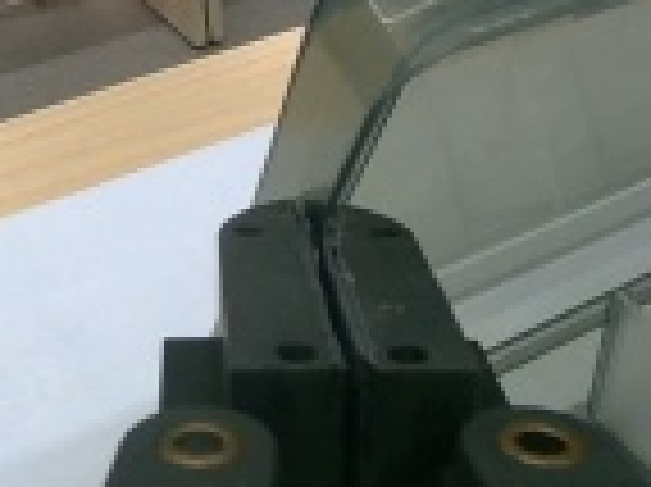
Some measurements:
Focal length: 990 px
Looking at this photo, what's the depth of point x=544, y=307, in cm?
22.2

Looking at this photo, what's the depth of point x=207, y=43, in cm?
181.6

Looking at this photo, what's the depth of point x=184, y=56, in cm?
178.6

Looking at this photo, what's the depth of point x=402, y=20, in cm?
10.0

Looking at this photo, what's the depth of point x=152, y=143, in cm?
39.1

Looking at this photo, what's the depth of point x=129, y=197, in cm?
32.6

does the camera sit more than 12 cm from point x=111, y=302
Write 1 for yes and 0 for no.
1

